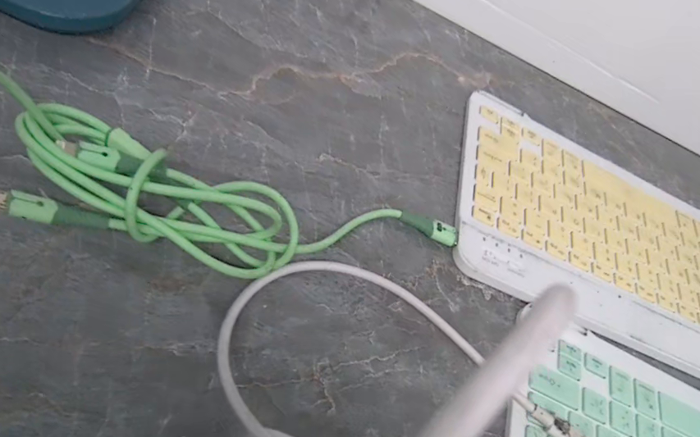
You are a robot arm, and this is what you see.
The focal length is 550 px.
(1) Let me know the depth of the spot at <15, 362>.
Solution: 7 inches
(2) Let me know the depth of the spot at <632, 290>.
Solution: 13 inches
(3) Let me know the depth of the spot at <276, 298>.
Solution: 9 inches
